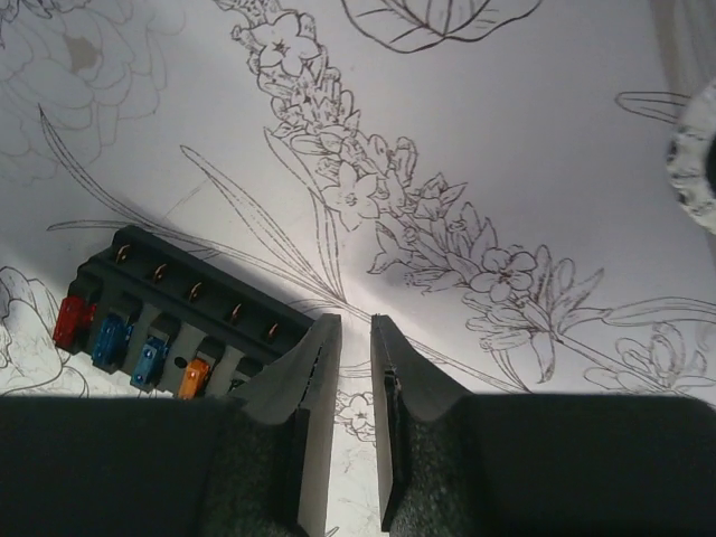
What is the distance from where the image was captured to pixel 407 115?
0.144 meters

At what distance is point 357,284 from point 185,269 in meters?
0.066

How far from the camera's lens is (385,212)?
0.157 metres

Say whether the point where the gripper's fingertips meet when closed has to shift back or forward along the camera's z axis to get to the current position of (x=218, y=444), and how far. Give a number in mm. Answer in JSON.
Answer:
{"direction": "back", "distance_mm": 113}

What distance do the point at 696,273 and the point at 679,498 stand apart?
0.152 m

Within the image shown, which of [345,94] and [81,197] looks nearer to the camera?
[345,94]

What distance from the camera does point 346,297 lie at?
0.171m

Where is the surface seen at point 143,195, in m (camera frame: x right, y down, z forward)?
(-0.083, -0.029, 0.167)

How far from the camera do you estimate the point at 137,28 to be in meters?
0.146

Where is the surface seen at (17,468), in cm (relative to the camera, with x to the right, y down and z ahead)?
(-2.5, 1.4, 3.1)

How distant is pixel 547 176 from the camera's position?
0.145 meters

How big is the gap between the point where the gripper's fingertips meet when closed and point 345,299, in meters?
0.024

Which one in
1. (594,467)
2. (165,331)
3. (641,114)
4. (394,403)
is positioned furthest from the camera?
(165,331)

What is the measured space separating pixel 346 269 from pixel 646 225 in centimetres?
10.4

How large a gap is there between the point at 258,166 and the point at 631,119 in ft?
0.404

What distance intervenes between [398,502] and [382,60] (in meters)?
0.125

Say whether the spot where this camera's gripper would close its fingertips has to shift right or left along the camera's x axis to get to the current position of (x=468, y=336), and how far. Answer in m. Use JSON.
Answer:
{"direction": "right", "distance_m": 0.047}

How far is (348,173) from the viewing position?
154 mm

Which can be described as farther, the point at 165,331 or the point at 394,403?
the point at 165,331

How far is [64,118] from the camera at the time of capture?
0.527ft

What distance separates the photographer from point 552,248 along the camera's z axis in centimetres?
15.3

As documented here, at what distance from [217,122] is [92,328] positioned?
0.302 ft

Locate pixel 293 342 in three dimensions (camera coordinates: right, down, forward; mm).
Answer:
(-25, 27, 164)

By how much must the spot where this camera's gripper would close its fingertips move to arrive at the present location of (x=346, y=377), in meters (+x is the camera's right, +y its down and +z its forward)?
(-0.001, 0.027, 0.036)

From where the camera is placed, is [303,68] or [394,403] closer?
[394,403]

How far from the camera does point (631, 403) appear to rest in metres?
0.034

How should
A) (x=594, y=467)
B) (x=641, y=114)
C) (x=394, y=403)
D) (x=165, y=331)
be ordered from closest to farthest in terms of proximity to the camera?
1. (x=594, y=467)
2. (x=394, y=403)
3. (x=641, y=114)
4. (x=165, y=331)
